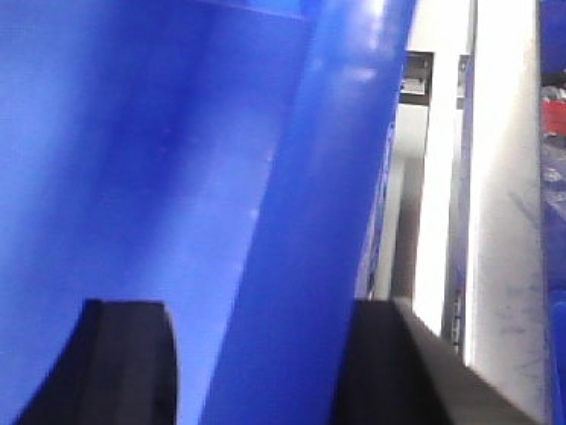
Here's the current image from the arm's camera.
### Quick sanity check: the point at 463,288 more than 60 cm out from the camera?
No

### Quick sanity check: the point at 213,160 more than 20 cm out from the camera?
Yes

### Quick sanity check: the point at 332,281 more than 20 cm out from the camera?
No

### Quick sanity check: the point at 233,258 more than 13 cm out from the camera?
Yes

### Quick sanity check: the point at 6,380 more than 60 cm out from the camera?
No

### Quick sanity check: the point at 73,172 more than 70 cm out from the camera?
No

